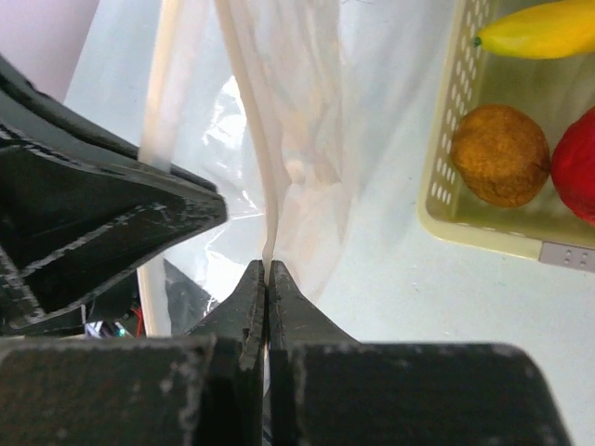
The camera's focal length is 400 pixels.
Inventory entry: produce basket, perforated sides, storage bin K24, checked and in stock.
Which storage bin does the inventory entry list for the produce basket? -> The entry lists storage bin K24.
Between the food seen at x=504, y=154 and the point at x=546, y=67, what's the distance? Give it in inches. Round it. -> 4 inches
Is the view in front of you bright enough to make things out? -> Yes, the scene is brightly lit and the main objects are easy to make out.
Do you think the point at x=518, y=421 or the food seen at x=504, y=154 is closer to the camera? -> The point at x=518, y=421
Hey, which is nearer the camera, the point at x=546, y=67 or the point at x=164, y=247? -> The point at x=164, y=247
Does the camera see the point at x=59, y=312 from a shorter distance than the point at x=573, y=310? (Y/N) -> Y
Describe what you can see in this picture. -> Black gripper fingers are at a translucent plastic bag over a pale surface, next to a light-coloured basket holding yellow, brown and red items that look like produce.
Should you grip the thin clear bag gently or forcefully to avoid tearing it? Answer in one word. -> Gently
